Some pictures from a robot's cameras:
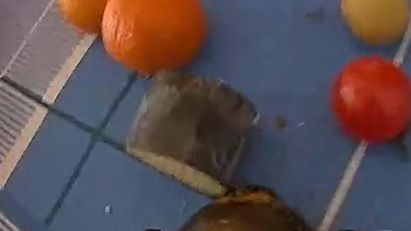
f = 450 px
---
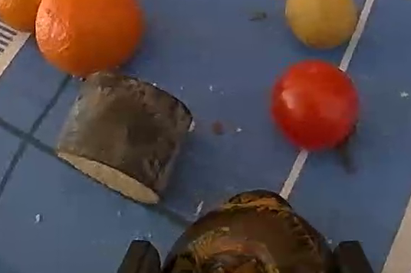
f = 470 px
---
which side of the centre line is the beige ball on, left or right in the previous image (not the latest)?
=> Right.
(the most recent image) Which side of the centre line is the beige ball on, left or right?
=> Right.
